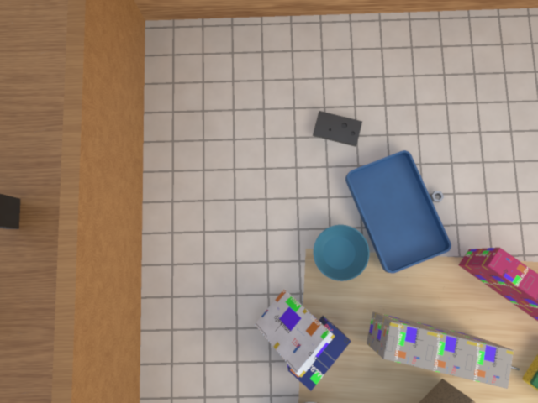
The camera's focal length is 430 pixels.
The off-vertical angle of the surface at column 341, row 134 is 90°.
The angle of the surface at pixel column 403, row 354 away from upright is 90°.
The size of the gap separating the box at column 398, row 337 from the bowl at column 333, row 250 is 0.059 metres.
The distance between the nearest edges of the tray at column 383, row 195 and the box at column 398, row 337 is 0.062 metres.
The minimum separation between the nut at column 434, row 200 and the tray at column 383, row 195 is 0.007 metres.
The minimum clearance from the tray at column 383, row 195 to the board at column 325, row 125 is 0.035 metres.
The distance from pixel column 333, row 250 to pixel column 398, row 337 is 0.164 metres.
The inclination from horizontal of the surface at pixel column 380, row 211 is 0°.
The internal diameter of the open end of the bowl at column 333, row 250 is 0.079 metres.
